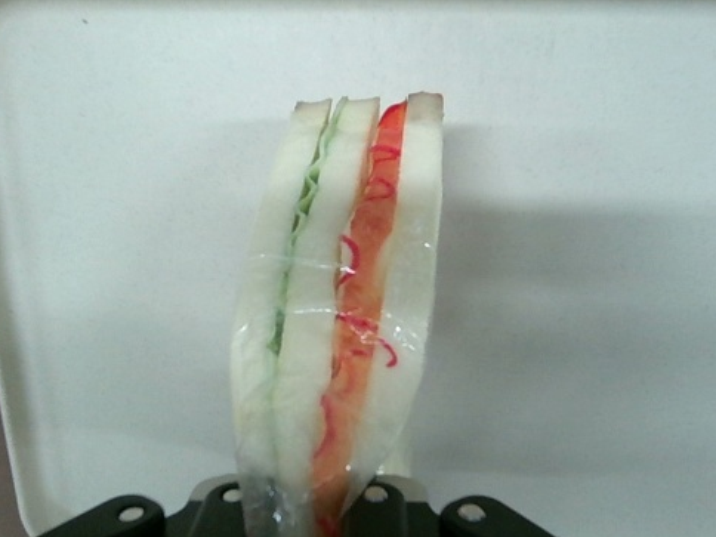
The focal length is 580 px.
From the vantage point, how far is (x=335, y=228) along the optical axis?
0.14 m

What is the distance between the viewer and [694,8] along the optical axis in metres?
0.20

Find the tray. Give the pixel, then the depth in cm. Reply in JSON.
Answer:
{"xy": [627, 275], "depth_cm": 23.4}

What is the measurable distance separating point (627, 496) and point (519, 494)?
5.0 centimetres

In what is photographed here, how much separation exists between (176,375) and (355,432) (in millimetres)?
168

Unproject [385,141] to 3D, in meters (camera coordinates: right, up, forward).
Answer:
(0.007, 0.034, 0.154)

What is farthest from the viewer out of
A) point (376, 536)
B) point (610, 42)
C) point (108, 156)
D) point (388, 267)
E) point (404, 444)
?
point (404, 444)

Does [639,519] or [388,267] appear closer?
[388,267]

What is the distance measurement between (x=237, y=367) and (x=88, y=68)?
0.544ft

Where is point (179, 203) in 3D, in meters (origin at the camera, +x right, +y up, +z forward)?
(-0.074, 0.027, 0.240)

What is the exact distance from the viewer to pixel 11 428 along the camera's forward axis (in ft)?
0.89

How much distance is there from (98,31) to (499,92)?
0.16 m

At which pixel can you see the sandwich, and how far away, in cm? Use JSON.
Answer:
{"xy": [339, 333], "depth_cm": 12.4}

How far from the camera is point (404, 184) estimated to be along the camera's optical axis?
0.14 m

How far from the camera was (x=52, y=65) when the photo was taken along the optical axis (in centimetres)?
22.8

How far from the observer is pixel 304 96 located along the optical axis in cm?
22.4

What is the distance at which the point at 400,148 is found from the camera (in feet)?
0.50

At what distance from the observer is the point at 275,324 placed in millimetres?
126

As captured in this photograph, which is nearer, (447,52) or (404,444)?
(447,52)
